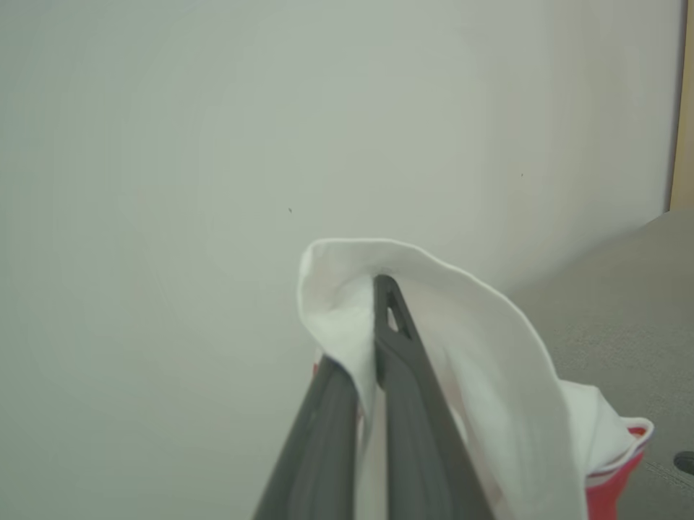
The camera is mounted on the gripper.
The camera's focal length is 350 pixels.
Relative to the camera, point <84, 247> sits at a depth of 0.427m.
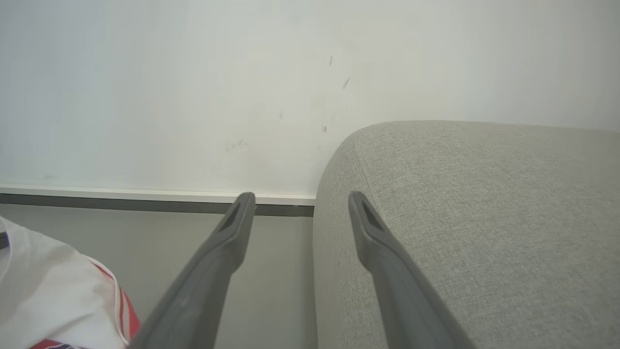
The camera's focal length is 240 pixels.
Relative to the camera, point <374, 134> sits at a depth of 0.297m.
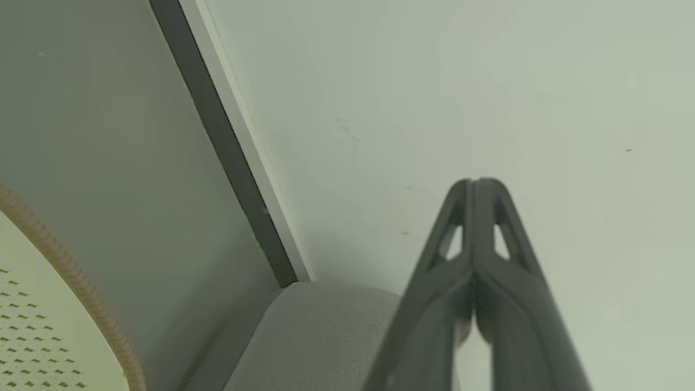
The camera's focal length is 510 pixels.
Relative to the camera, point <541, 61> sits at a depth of 0.515m.
